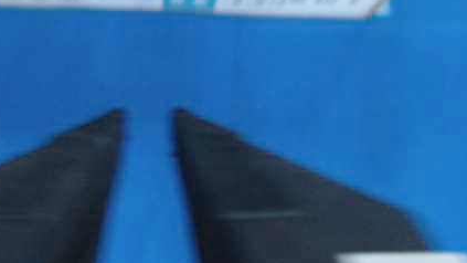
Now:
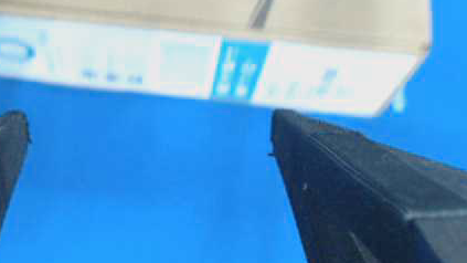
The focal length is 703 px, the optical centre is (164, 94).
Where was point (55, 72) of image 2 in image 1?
out of view
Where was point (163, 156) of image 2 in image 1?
[110, 85]
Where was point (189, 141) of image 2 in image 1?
[140, 65]
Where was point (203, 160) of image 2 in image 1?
[158, 87]
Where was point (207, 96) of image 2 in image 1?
[159, 8]
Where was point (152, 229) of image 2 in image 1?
hidden
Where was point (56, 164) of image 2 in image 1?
out of view
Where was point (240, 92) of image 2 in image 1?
[199, 1]
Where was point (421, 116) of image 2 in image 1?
[418, 13]
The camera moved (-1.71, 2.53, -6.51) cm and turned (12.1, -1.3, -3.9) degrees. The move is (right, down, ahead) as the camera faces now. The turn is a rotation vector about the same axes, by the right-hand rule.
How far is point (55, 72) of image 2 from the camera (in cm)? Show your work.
In image 1: out of view, so can't triangulate
Depth ≈ 35.4 cm
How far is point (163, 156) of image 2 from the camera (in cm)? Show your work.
In image 1: (110, 85)
Lens distortion: small
With the camera's turn undone = (110, 85) rotated by (-12.1, 1.3, 3.9) degrees = (121, 232)
Shift in y = 232 − 156 = 76 px
Pixels from centre = 232 − 94 = 138 px
Depth = (focal length × move down − pixels from centre × move ahead) / shift = (703 × 2.53 − 138 × (-6.51)) / 76 = (1778.59 − (-898.38)) / 76 = 2676.97 / 76 = 35.2 cm
